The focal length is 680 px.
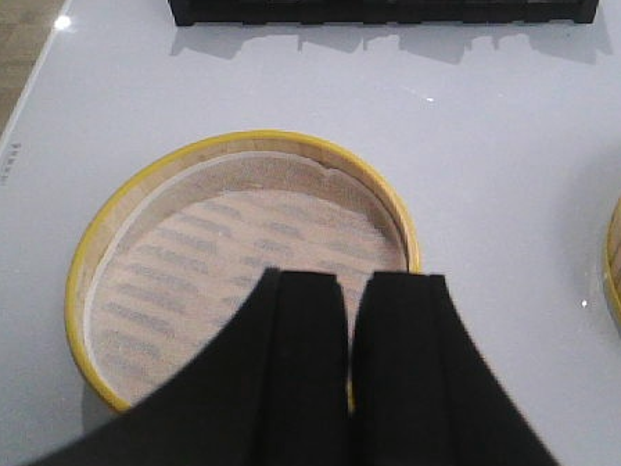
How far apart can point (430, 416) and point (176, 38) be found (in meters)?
0.627

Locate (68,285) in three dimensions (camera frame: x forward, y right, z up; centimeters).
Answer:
(44.9, -15.3, -3.2)

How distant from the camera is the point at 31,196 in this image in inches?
22.28

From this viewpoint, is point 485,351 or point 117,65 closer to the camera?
point 485,351

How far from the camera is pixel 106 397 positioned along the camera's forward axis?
0.421m

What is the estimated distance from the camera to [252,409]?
80 millimetres

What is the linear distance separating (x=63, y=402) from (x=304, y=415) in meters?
0.431

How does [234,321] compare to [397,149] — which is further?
[397,149]

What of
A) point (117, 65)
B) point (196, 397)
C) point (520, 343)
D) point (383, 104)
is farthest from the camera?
point (117, 65)

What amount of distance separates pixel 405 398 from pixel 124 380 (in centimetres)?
39.9

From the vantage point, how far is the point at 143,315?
491mm

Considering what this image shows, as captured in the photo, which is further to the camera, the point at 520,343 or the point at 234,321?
the point at 520,343

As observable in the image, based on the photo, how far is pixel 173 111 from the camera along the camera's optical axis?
1.978 feet

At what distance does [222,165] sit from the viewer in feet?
1.690

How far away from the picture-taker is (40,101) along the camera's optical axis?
622 millimetres

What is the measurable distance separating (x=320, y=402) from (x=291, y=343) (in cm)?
1.3

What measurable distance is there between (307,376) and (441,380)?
0.056 feet

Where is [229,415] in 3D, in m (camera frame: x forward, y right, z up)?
(0.079, -0.009, -0.020)

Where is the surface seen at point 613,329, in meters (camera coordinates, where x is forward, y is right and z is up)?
(0.447, 0.200, -0.063)

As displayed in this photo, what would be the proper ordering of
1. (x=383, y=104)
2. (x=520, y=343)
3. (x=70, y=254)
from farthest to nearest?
(x=383, y=104) → (x=70, y=254) → (x=520, y=343)

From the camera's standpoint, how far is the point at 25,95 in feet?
2.059

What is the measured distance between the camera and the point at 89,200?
0.562m

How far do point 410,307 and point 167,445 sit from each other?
45 millimetres
